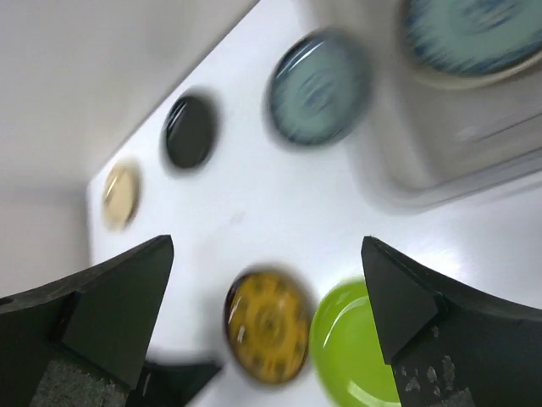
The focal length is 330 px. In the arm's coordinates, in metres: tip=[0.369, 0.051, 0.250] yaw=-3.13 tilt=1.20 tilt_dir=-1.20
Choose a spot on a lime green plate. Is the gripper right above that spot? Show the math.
Lime green plate: pixel (354, 375)
Spot straight below the gripper: (437, 254)
Gap right in the picture ≈ -0.093 m
Gap up in the picture ≈ -0.127 m
Picture right, in the arm's axes = (cos(yaw), sin(yaw)) = (cos(-3.13), sin(-3.13)) = (-1.000, -0.012)
Picture up, in the arm's axes = (-sin(yaw), cos(yaw)) = (0.012, -1.000)
Move = gap right · picture right + gap up · picture up = -0.093 · (-1.000, -0.012) + (-0.127) · (0.012, -1.000) = (0.091, 0.128) m
New position = tip + move = (0.369, 0.051) + (0.091, 0.128) = (0.460, 0.179) m
Distance to move = √(0.091² + 0.128²) = 0.157 m
Lined up (within 0.02 m)? 0.157 ≥ 0.02, so no
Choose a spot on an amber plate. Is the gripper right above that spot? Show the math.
Amber plate: pixel (266, 307)
Spot straight below the gripper: (437, 254)
Gap right in the picture ≈ -0.223 m
Gap up in the picture ≈ -0.066 m
Picture right, in the arm's axes = (cos(yaw), sin(yaw)) = (cos(-3.13), sin(-3.13)) = (-1.000, -0.012)
Picture up, in the arm's axes = (-sin(yaw), cos(yaw)) = (0.012, -1.000)
Move = gap right · picture right + gap up · picture up = -0.223 · (-1.000, -0.012) + (-0.066) · (0.012, -1.000) = (0.222, 0.069) m
New position = tip + move = (0.369, 0.051) + (0.222, 0.069) = (0.591, 0.120) m
Distance to move = √(0.222² + 0.069²) = 0.232 m
Lined up (within 0.02 m)? 0.232 ≥ 0.02, so no
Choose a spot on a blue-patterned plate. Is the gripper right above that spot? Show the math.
Blue-patterned plate: pixel (320, 84)
Spot straight below the gripper: (437, 254)
Gap right in the picture ≈ -0.119 m
Gap up in the picture ≈ 0.216 m
Picture right, in the arm's axes = (cos(yaw), sin(yaw)) = (cos(-3.13), sin(-3.13)) = (-1.000, -0.012)
Picture up, in the arm's axes = (-sin(yaw), cos(yaw)) = (0.012, -1.000)
Move = gap right · picture right + gap up · picture up = -0.119 · (-1.000, -0.012) + 0.216 · (0.012, -1.000) = (0.122, -0.215) m
New position = tip + move = (0.369, 0.051) + (0.122, -0.215) = (0.491, -0.164) m
Distance to move = √(0.122² + (-0.215)²) = 0.247 m
Lined up (within 0.02 m)? 0.247 ≥ 0.02, so no
